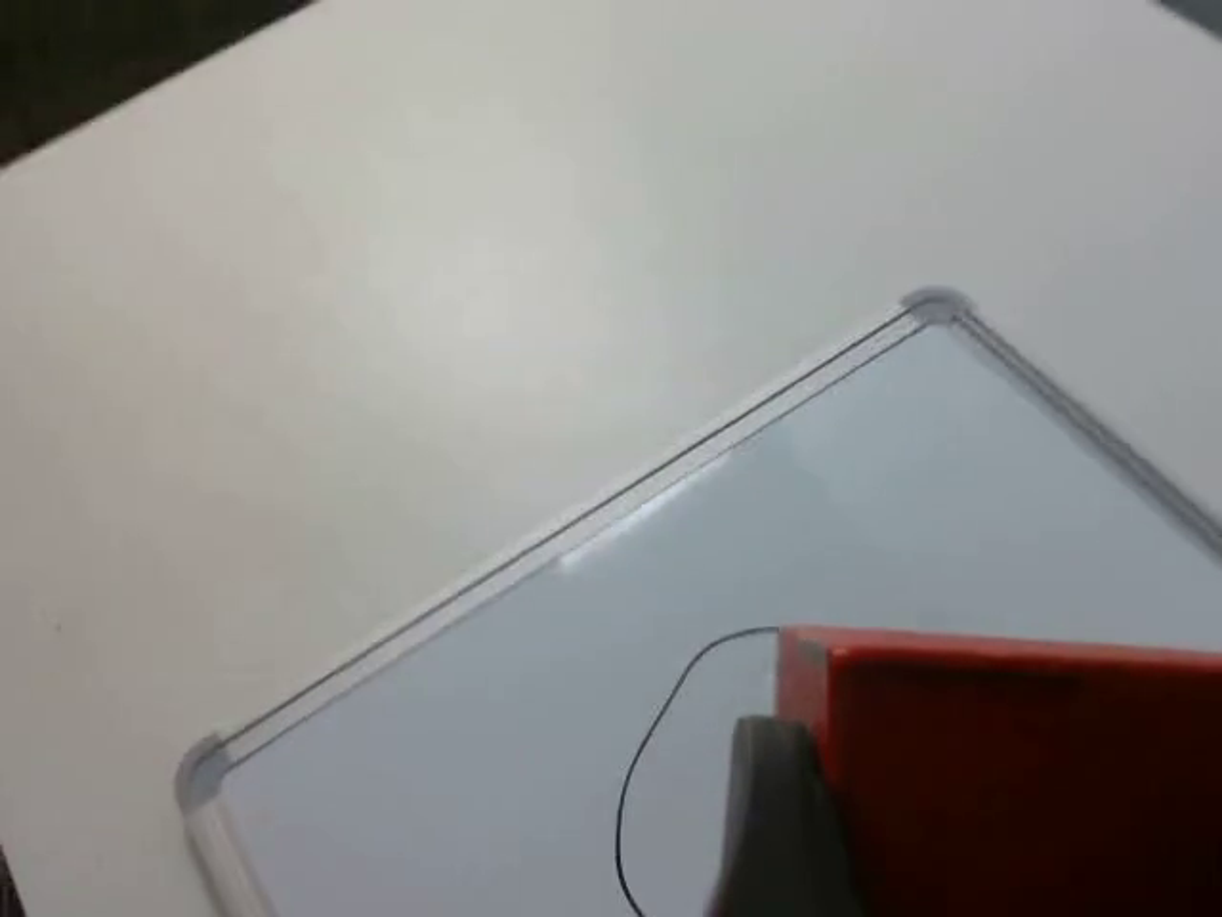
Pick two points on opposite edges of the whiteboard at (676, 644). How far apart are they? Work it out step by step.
Actual size ≈ 39.9 cm
Opposite edges: (199, 856), (1125, 446)
Size in pixels = sqrt((1125 - 199)^2 + (856 - 446)^2) = 1013 px
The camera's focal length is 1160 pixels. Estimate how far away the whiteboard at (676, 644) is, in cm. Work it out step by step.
Depth = focal length * actual size / size in pixels = 1160 * 39.9 / 1013 = 45.7 cm
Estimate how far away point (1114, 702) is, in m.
0.103
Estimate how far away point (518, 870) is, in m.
0.423
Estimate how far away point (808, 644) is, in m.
0.126
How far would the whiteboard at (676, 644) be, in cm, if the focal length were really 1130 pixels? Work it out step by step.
Depth = focal length * actual size / size in pixels = 1130 * 39.9 / 1013 = 44.5 cm
